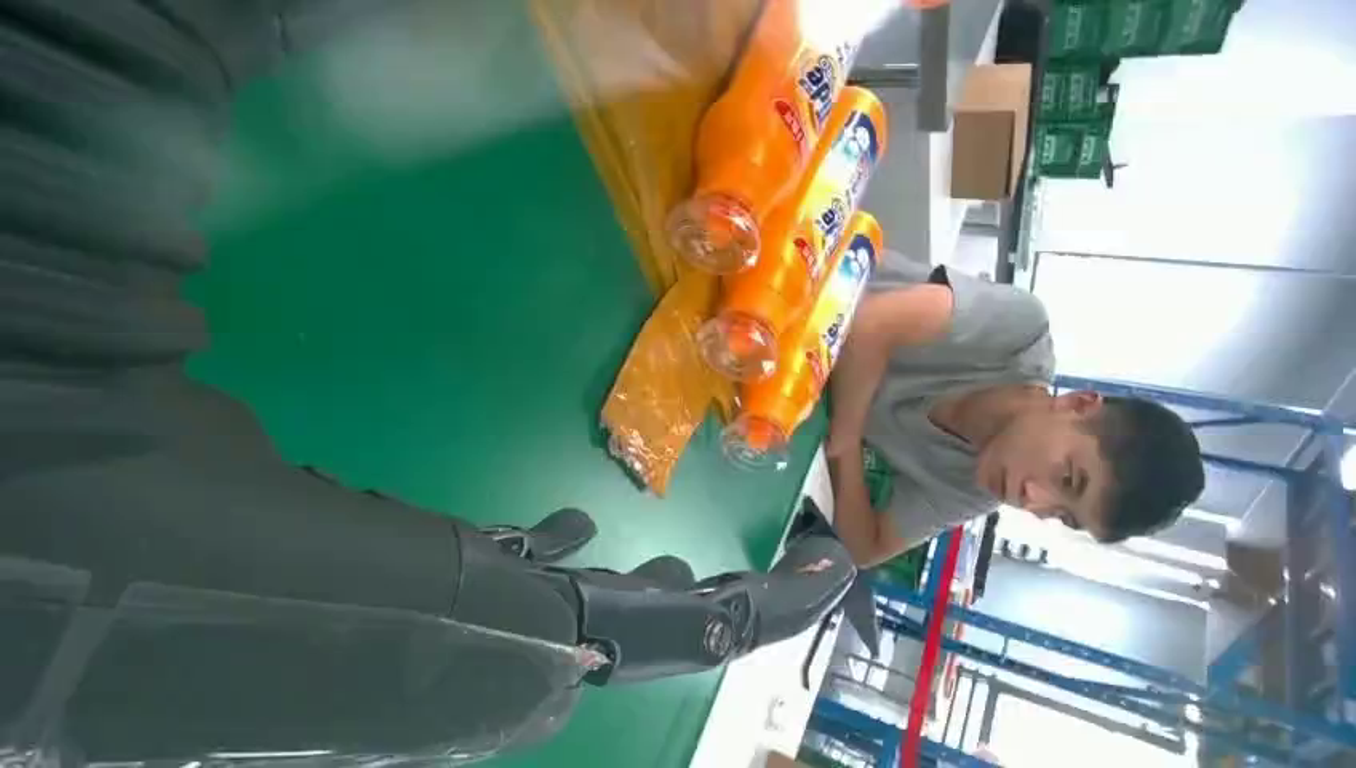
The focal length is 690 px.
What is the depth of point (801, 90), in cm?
47.6
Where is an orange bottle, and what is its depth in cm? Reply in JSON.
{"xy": [760, 128], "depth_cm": 44.7}
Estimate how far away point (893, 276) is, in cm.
97.5
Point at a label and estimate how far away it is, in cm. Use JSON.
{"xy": [845, 287], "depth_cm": 64.9}
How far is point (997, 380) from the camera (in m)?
0.911
